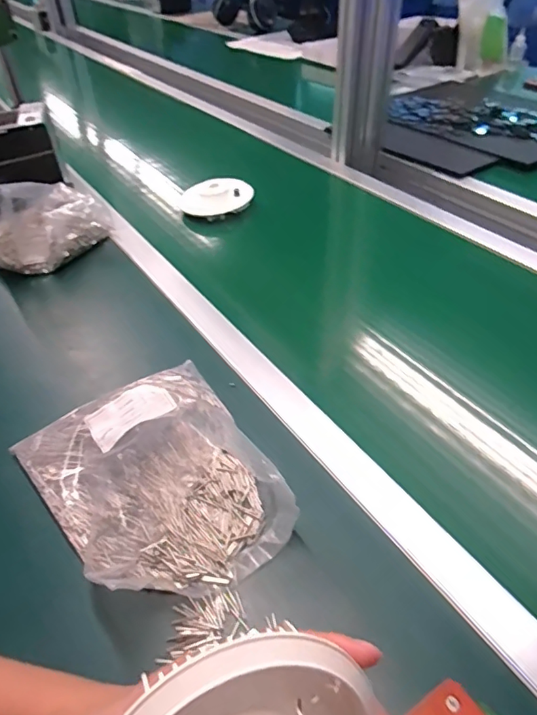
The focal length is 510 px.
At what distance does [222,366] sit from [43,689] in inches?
13.83

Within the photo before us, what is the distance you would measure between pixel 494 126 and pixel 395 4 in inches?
15.01

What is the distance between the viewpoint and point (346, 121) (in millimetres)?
1013

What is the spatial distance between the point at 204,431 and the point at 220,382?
0.272 feet

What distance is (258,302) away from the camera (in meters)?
1.759

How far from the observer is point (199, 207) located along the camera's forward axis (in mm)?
891

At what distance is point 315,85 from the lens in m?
2.055

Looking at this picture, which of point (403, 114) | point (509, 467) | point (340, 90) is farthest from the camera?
point (403, 114)

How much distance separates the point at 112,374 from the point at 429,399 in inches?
13.91

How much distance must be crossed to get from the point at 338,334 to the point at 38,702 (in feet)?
3.793

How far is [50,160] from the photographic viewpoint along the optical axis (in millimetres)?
874

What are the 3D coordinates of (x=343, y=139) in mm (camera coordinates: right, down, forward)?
(151, -441, 1037)

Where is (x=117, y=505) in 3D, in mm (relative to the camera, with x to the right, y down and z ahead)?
(-131, 129, 439)

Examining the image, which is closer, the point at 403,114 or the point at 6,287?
the point at 6,287

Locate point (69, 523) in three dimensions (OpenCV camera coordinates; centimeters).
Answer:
(-17.1, 14.3, 43.3)

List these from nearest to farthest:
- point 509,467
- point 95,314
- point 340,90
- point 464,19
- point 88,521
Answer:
1. point 88,521
2. point 509,467
3. point 95,314
4. point 340,90
5. point 464,19

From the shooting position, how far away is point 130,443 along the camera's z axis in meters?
0.438

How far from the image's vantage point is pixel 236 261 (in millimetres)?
1780

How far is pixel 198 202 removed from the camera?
2.906ft

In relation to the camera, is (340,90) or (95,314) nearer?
(95,314)

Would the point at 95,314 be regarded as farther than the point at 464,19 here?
No

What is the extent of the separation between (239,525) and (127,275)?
45.3 centimetres

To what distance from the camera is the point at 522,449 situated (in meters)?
0.490
